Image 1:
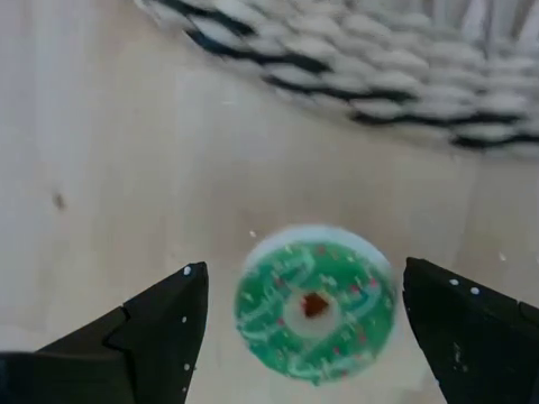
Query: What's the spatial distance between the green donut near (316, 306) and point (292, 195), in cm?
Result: 3.4 cm
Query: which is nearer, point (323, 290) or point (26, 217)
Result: Point (323, 290)
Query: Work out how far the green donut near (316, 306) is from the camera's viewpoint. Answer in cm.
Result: 10.4 cm
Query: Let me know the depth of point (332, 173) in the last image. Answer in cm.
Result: 11.1 cm
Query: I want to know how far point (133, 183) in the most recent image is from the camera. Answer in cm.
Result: 12.0 cm
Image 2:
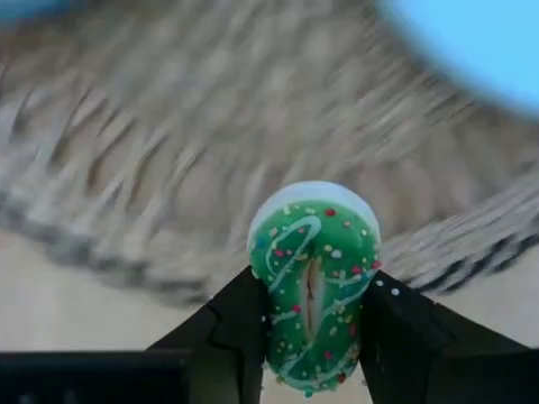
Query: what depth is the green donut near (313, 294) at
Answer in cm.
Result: 8.5 cm
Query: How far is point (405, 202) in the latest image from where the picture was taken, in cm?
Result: 14.6 cm
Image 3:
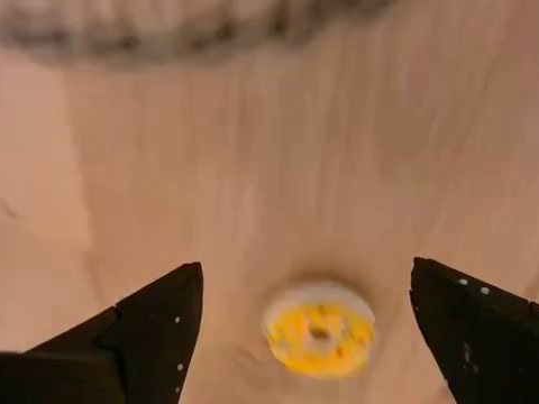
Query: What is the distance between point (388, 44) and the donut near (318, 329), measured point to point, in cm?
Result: 12.2 cm
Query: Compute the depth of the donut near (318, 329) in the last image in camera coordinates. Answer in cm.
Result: 16.8 cm
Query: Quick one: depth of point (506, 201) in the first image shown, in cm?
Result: 10.6 cm
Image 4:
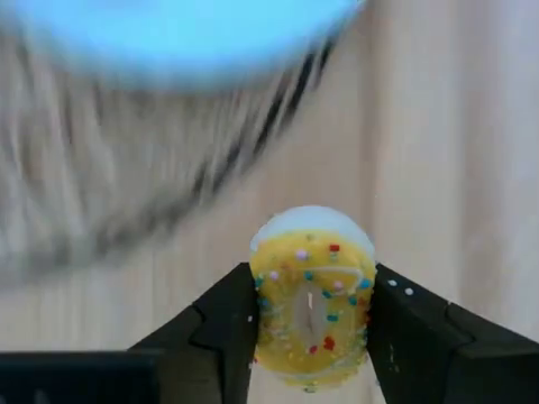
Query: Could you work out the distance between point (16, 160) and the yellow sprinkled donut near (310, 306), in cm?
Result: 13.1 cm
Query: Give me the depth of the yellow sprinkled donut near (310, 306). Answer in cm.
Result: 8.6 cm
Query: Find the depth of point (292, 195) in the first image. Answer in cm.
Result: 11.4 cm
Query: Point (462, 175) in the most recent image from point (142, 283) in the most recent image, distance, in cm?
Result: 14.8 cm
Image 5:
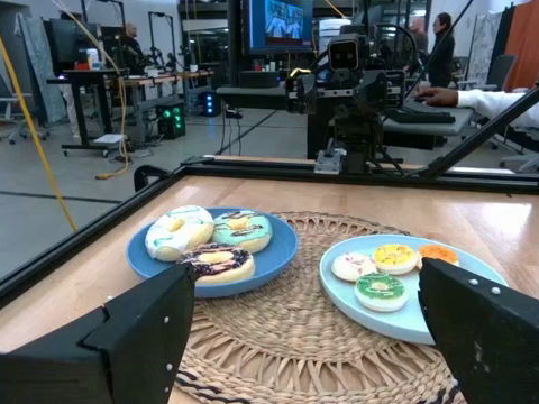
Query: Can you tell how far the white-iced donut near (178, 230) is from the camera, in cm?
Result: 42.9 cm
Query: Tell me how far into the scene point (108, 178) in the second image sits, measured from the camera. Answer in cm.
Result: 14.2 cm
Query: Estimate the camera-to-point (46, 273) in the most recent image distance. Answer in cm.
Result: 42.2 cm
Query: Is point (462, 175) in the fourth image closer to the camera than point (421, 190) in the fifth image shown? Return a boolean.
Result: True
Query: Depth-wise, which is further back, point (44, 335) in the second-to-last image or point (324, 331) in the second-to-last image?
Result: Point (44, 335) in the second-to-last image
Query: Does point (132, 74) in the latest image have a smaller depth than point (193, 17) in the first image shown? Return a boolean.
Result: False
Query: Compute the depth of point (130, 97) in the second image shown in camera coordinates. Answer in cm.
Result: 14.2 cm
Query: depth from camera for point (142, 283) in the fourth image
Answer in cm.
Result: 15.1 cm
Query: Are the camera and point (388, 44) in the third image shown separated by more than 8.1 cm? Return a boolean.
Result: True
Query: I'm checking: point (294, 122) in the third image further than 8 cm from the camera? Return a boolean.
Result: True
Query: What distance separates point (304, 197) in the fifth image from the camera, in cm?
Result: 65.6 cm
